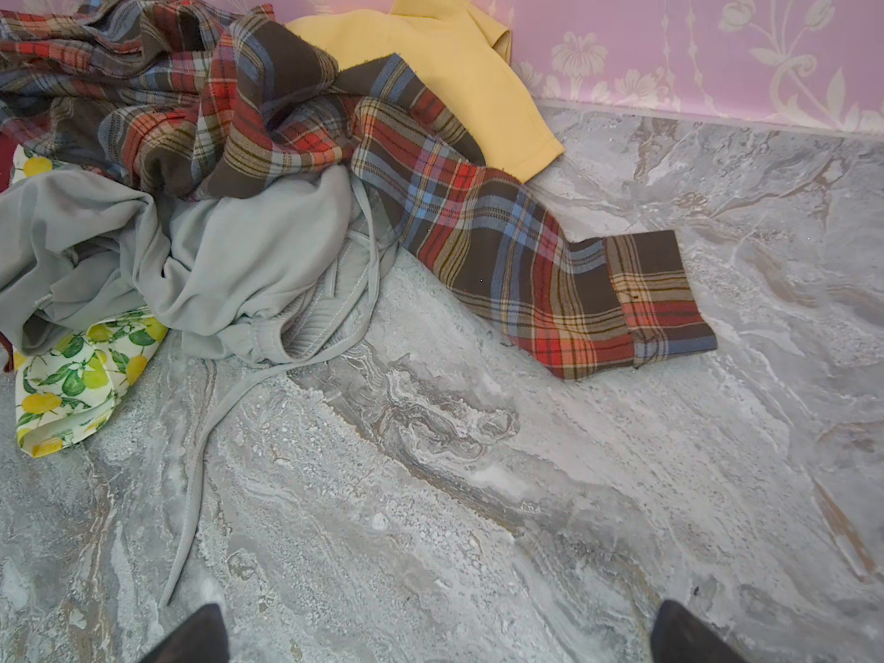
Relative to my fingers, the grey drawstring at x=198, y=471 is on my left.
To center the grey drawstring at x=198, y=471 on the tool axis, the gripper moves 0.167 m left and 0.110 m down.
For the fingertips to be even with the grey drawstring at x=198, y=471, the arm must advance 0.192 m.
